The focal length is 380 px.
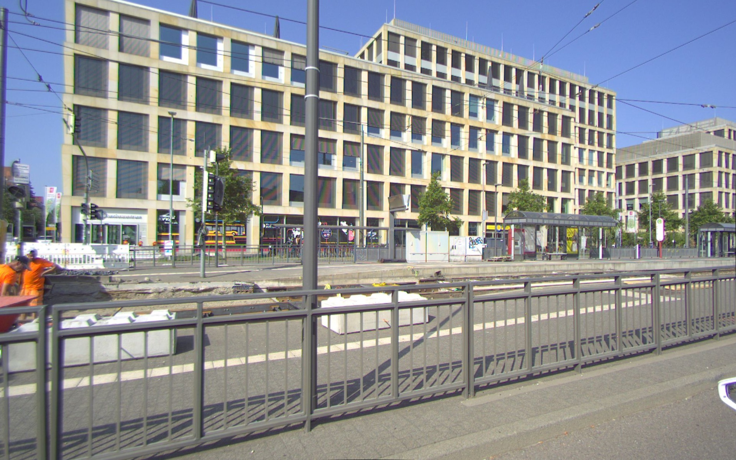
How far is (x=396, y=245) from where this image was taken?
831 inches

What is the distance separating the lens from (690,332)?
5246 millimetres

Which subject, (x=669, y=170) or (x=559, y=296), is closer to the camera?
(x=559, y=296)

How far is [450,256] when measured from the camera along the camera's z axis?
71.7 ft

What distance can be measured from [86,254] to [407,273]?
506 inches

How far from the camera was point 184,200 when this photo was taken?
31754 mm

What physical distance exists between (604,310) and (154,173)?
33.3 meters

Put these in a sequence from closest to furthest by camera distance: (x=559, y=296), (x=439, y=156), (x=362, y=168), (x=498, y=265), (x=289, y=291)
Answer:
1. (x=559, y=296)
2. (x=289, y=291)
3. (x=498, y=265)
4. (x=362, y=168)
5. (x=439, y=156)

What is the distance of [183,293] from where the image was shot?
41.4ft

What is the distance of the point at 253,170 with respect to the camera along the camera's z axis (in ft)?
113

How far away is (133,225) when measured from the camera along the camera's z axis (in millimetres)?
30422

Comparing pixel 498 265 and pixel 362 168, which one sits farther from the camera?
pixel 362 168

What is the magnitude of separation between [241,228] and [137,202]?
8174mm

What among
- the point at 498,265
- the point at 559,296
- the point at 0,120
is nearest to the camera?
the point at 559,296

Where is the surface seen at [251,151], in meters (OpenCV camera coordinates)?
(-10.89, -7.13, 34.35)

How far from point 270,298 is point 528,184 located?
150 feet

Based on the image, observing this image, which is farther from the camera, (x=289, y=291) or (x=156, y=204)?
(x=156, y=204)

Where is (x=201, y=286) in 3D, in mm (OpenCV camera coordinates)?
(-5757, 1761, 12798)

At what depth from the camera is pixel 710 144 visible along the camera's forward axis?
72393 mm

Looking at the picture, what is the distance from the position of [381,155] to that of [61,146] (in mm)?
27310

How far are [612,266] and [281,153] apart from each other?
27.8 metres

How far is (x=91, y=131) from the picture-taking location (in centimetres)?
2921

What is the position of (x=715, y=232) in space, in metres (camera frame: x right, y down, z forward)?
(32.68, -0.02, 35.80)
